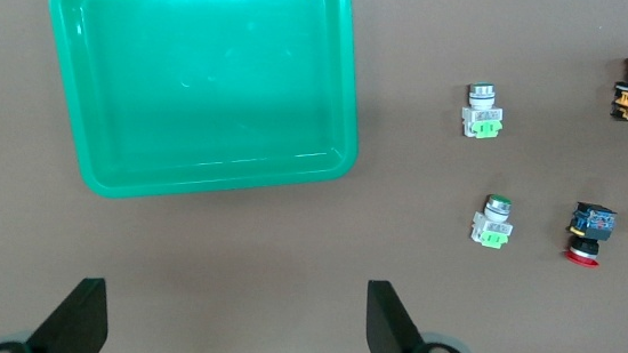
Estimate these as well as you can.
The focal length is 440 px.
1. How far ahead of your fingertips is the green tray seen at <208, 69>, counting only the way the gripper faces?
37.3 centimeters
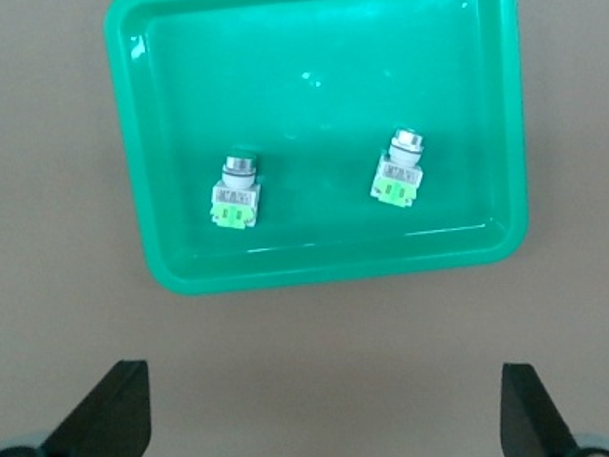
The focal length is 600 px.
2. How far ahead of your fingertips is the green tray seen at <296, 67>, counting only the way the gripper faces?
35.8 centimeters
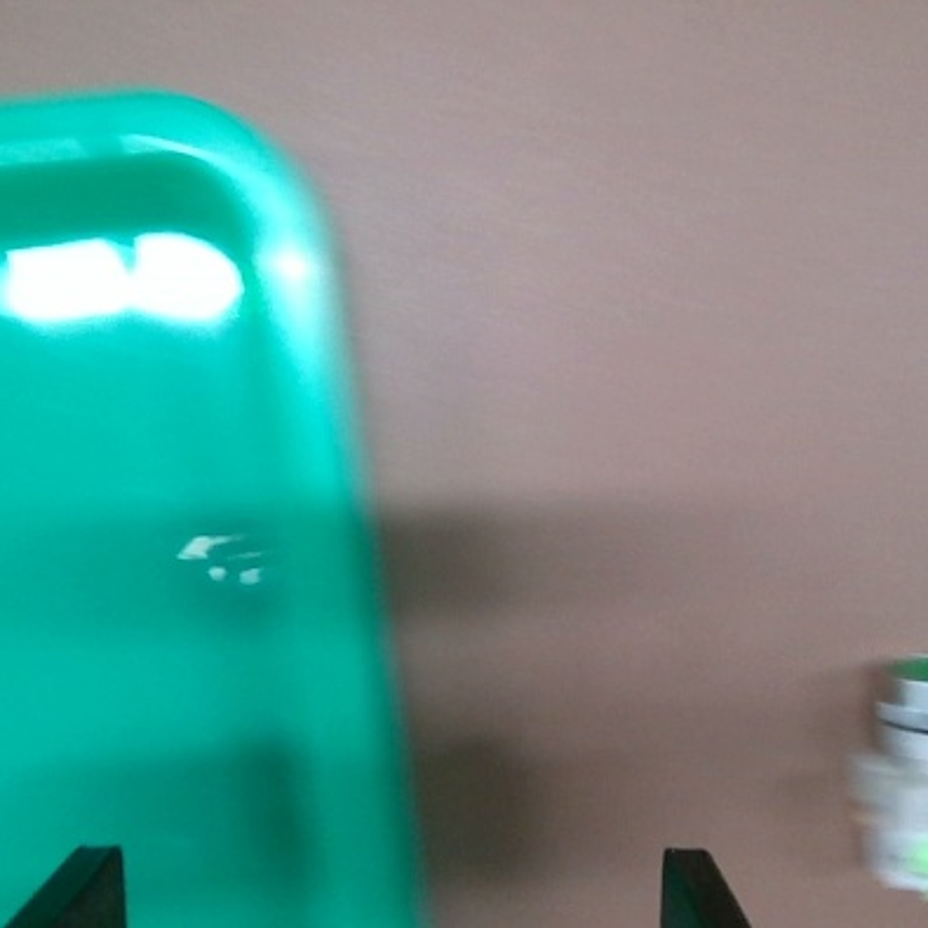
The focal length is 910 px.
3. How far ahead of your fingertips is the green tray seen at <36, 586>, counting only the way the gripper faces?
7.5 centimeters
